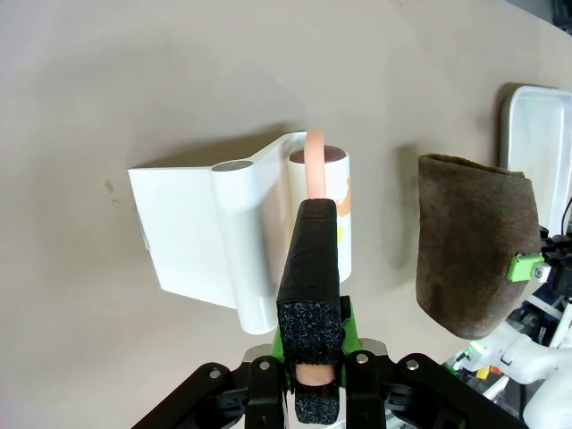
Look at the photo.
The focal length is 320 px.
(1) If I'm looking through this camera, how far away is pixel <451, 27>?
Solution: 28.6 centimetres
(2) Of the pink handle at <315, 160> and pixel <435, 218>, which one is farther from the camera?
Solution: pixel <435, 218>
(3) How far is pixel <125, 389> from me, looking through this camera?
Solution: 27.7 centimetres
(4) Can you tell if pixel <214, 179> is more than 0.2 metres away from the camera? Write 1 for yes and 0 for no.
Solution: 0
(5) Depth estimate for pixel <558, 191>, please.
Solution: 49.6 centimetres
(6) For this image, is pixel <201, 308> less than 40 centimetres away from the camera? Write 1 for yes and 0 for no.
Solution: 1
